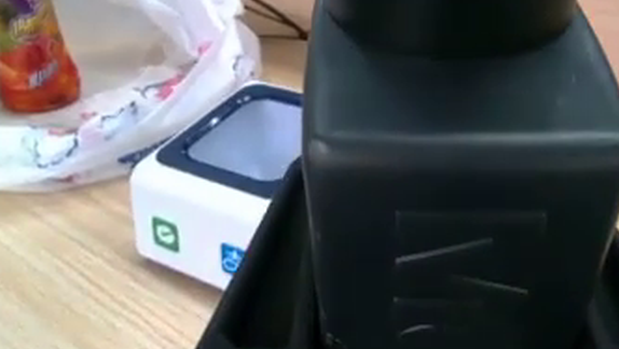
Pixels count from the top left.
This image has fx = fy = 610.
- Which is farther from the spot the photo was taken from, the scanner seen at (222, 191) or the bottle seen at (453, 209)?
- The scanner
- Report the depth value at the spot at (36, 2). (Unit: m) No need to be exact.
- 0.51 meters
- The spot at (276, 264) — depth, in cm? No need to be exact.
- 10 centimeters
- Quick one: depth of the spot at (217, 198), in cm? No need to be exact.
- 31 centimeters
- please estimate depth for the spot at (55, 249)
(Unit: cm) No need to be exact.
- 38 centimeters
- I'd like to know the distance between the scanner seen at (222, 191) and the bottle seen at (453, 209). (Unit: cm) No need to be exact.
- 25 centimeters
